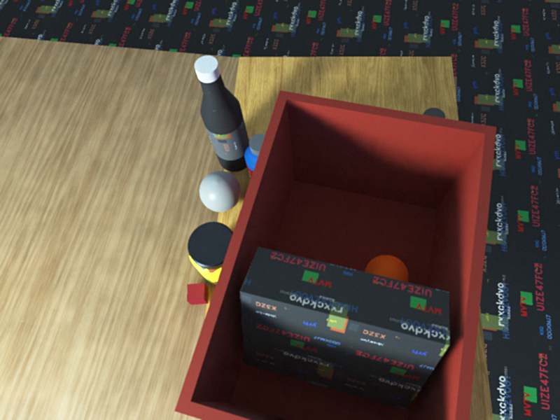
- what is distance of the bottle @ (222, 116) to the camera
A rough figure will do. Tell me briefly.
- Looks like 0.63 m.
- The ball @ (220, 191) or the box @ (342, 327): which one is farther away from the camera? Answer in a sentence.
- It's the ball.
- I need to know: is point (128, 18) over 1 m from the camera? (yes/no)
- yes
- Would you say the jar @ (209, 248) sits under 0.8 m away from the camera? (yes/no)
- yes
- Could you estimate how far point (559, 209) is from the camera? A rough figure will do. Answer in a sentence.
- I'd estimate 1.46 m.
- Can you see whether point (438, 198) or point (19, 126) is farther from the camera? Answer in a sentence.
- That would be point (19, 126).
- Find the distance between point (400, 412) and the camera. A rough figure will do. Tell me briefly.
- Maybe 0.59 m.
